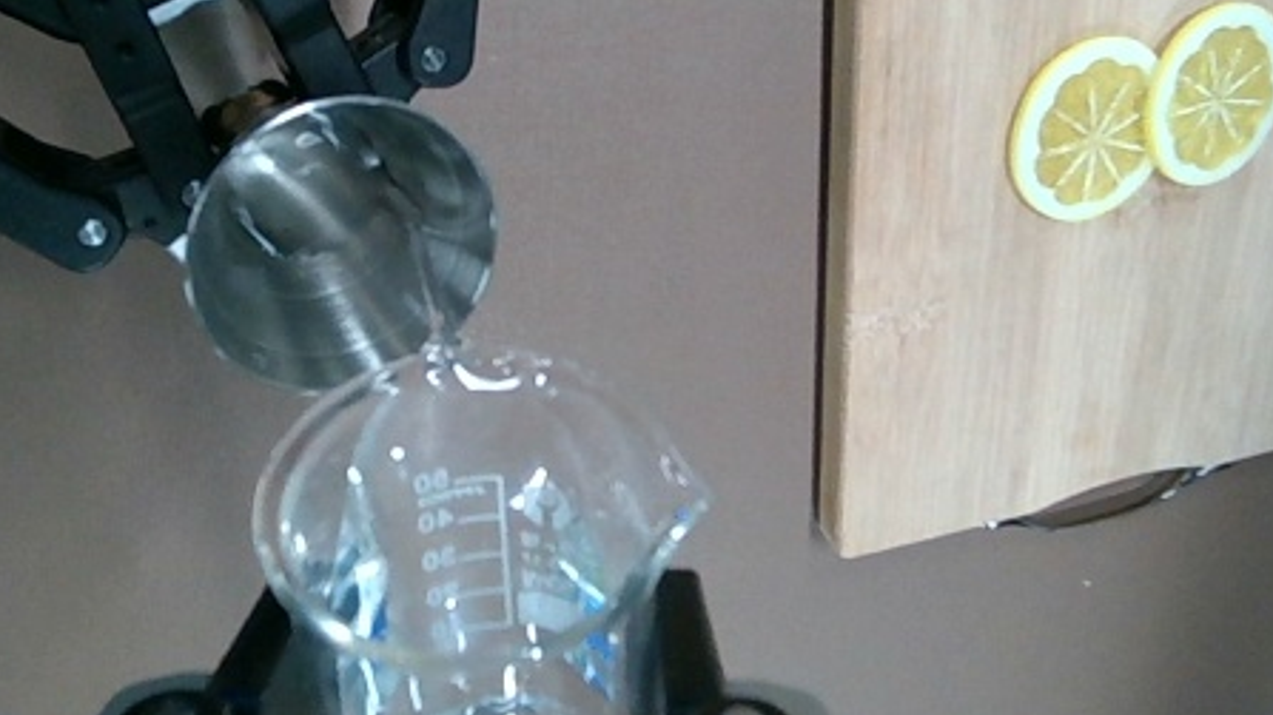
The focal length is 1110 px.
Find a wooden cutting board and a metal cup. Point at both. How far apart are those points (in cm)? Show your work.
Wooden cutting board: pixel (1023, 363), depth ≈ 36.8 cm
Metal cup: pixel (340, 249), depth ≈ 14.7 cm
Offset across the image ≈ 18.8 cm
Depth offset = 36.8 - 14.7 = 22.1 cm
Total distance = sqrt(offset across the image^2 + depth offset^2) = sqrt(18.8^2 + 22.1^2) = 29.0 cm
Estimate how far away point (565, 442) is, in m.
0.160
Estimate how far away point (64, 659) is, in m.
0.331
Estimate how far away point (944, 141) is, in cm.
32.6
